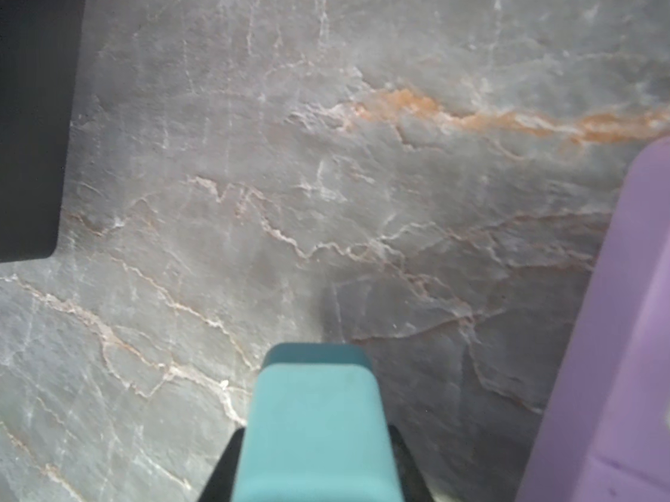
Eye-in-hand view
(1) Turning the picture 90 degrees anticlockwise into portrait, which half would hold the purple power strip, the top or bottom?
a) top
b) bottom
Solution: a) top
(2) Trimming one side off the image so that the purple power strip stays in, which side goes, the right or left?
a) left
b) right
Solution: a) left
